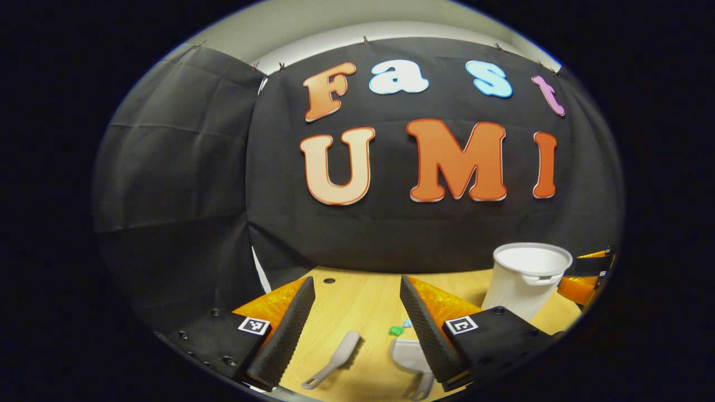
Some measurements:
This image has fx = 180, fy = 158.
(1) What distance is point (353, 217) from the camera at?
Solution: 648 mm
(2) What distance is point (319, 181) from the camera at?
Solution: 655 mm
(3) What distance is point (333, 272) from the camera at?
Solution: 754 mm
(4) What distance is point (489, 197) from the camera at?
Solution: 491 mm
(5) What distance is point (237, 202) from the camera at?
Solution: 621 mm
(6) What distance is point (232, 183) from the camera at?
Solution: 595 mm
